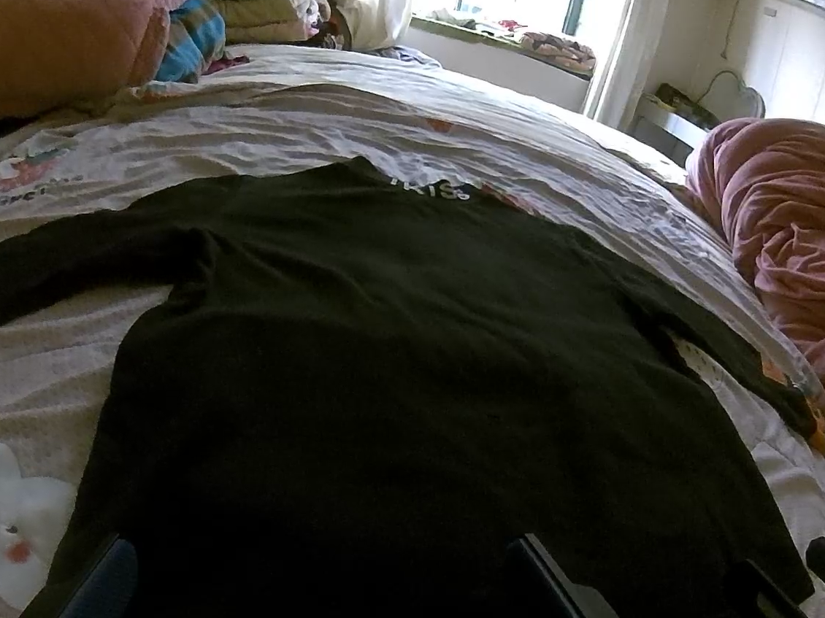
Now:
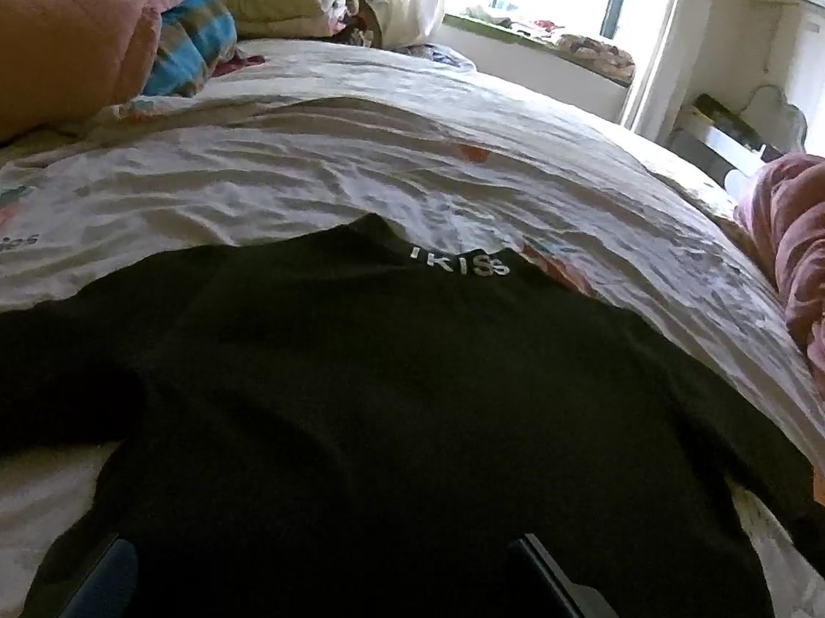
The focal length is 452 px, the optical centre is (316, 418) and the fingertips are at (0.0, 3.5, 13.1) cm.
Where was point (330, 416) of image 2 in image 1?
[341, 265]
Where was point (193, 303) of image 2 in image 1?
[227, 205]
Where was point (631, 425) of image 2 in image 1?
[578, 291]
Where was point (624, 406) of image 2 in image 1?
[571, 281]
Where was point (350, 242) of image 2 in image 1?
[342, 173]
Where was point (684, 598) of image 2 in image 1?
[651, 420]
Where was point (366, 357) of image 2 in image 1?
[363, 236]
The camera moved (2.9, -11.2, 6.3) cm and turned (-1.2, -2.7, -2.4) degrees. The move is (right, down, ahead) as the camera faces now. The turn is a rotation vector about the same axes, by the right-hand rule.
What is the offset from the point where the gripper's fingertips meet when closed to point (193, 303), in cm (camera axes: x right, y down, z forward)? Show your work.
Match in image 1: (227, 205)
Lens distortion: too large to triangulate
Depth by eye ≈ 27.5 cm
Right of the camera ≈ -7.9 cm
Down from the camera ≈ -7.4 cm
Offset = (right, down, depth) - fingertips = (-7.9, -7.4, 27.5) - (0.0, 3.5, 13.1) = (-7.9, -10.9, 14.4) cm
Between the fingers? no
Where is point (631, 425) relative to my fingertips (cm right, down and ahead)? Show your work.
Match in image 1: (578, 291)
Lens distortion: too large to triangulate
Depth by eye ≈ 25.4 cm
Right of the camera ≈ 21.5 cm
Down from the camera ≈ 0.5 cm
Offset = (right, down, depth) - fingertips = (21.5, 0.5, 25.4) - (0.0, 3.5, 13.1) = (21.5, -3.0, 12.3) cm
Between the fingers? no
